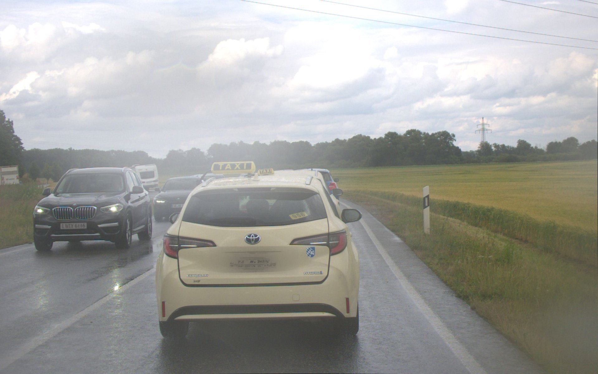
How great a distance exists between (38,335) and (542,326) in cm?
464

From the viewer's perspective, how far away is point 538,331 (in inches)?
370

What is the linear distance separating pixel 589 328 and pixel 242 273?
335 cm

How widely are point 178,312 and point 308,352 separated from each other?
3.72 feet

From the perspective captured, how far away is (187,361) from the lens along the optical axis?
8511 mm

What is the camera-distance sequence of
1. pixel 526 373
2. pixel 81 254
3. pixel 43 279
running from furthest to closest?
pixel 81 254
pixel 43 279
pixel 526 373

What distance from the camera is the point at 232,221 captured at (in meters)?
9.22

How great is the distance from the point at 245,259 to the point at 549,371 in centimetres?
246

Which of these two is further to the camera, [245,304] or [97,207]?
[97,207]

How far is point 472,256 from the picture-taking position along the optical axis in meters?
17.1

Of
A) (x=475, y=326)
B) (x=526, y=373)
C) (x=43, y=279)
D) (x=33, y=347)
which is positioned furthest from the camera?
(x=43, y=279)

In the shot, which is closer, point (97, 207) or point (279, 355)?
point (279, 355)

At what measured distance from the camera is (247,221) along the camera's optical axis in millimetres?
9229

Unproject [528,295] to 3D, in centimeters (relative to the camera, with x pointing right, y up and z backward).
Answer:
(257, -123, -1186)

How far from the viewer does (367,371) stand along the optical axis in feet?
27.7

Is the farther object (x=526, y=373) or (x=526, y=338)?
(x=526, y=338)

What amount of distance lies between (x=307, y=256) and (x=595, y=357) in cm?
235

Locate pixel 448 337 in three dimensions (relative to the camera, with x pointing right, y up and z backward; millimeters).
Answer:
(1333, -1349, -9395)

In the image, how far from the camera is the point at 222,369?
27.2 ft

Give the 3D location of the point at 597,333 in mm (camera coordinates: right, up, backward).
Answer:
(2610, -1293, -9278)

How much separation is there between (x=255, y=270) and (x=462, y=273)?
6.63 m

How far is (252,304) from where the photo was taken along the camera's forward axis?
8.33 m

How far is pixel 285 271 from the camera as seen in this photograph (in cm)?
844
